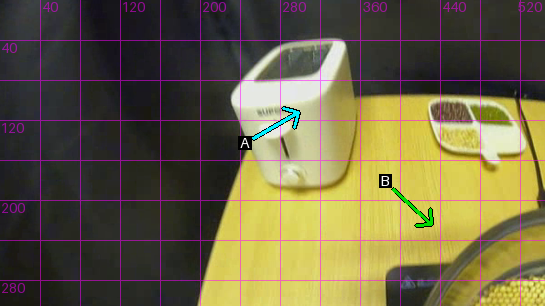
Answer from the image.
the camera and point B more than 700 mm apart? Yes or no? no
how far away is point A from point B 225 mm
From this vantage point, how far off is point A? 323 mm
